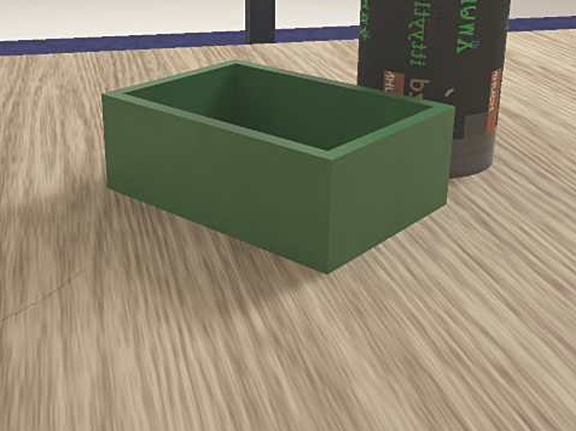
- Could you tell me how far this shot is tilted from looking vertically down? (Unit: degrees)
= 66
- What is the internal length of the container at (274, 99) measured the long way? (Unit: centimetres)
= 8.6
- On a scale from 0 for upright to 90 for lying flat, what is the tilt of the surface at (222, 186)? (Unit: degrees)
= 0
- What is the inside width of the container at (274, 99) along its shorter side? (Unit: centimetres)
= 5.7
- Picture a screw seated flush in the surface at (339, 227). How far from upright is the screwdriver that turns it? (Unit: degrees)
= 90
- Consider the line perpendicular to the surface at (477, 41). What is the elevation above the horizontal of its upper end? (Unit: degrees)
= 0
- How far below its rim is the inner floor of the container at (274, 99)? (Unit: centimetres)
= 2.9
